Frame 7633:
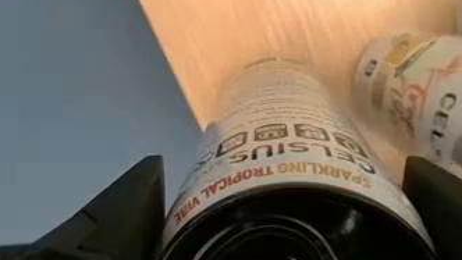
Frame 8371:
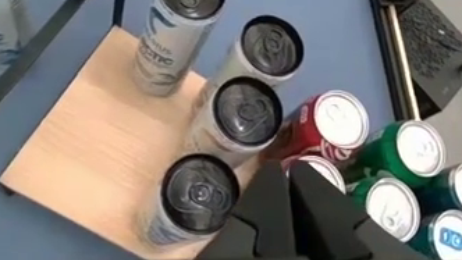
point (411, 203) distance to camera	366 millimeters
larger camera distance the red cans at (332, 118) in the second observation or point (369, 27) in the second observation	point (369, 27) in the second observation
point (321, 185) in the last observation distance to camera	89 millimeters
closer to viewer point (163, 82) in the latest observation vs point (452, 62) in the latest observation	point (163, 82) in the latest observation
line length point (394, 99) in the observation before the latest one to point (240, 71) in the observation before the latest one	76 millimeters
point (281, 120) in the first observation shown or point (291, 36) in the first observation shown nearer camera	point (281, 120) in the first observation shown
